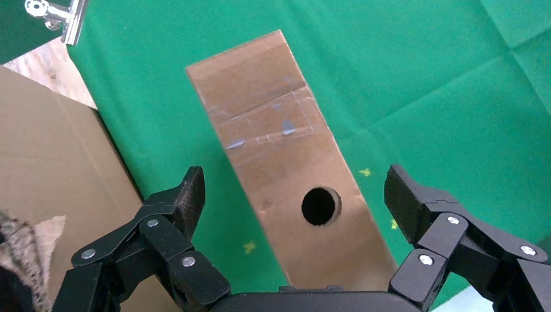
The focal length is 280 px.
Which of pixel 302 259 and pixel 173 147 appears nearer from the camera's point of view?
pixel 302 259

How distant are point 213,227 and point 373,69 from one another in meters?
0.310

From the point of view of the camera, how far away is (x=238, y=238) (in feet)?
1.234

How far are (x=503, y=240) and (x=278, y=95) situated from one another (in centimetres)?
10.4

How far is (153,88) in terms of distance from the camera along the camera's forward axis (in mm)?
360

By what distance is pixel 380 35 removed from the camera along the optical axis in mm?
398

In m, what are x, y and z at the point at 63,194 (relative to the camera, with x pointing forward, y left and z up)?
(0.223, 0.169, -0.027)

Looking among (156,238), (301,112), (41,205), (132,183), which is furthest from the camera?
(132,183)

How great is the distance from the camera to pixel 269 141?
13.6cm

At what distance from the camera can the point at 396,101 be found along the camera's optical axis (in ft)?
1.314

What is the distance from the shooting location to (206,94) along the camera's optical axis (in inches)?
5.22

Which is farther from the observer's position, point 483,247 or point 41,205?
point 41,205

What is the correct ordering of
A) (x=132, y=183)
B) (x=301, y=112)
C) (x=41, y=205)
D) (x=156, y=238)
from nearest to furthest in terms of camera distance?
(x=156, y=238) → (x=301, y=112) → (x=41, y=205) → (x=132, y=183)

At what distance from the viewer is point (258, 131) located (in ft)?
0.445

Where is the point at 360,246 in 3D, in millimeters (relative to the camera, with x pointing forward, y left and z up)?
(141, -42, -43)

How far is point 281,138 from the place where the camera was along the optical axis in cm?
13.7

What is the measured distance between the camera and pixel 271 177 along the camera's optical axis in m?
0.137

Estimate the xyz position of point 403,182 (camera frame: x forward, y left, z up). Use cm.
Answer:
(13.5, -6.1, -1.1)

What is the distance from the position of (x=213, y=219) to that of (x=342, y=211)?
26.4 cm

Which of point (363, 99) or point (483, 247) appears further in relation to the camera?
point (363, 99)

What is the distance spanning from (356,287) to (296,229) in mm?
42

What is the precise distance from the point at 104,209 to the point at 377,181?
33.5 cm

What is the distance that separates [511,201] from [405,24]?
309 mm
